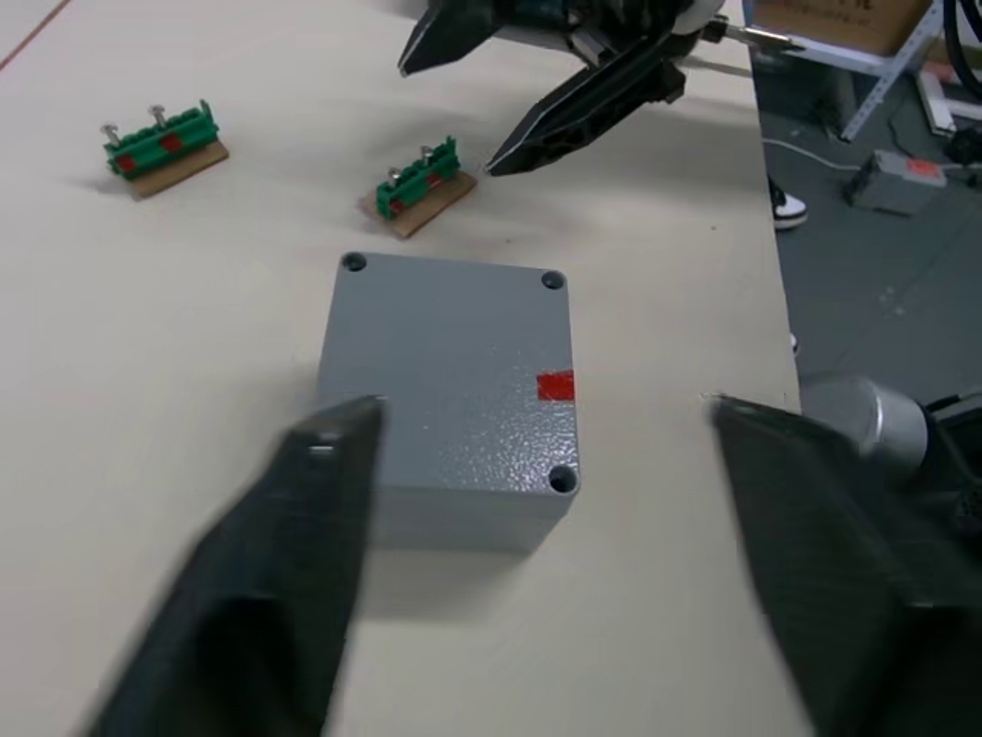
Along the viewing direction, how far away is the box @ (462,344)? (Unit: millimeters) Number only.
175
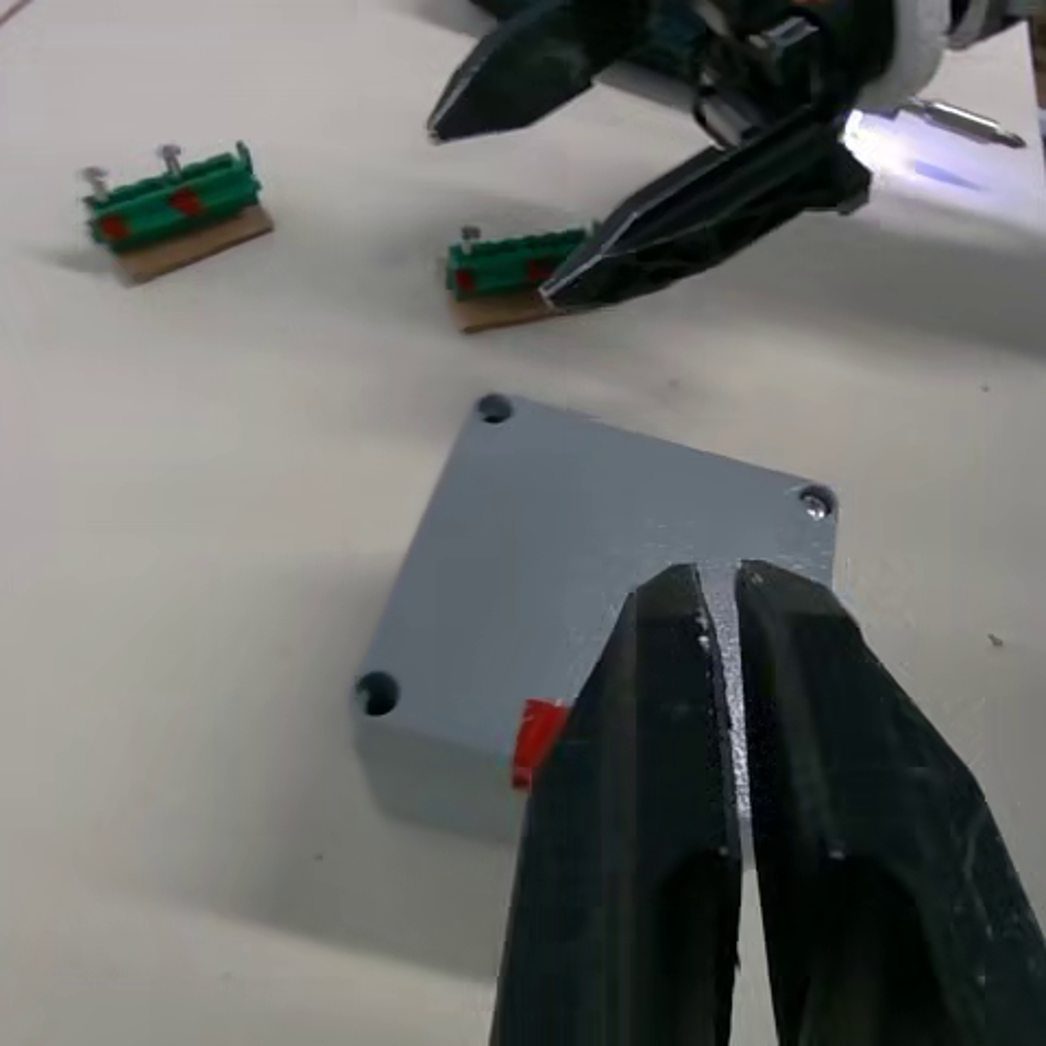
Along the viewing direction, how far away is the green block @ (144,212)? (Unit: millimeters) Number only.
235
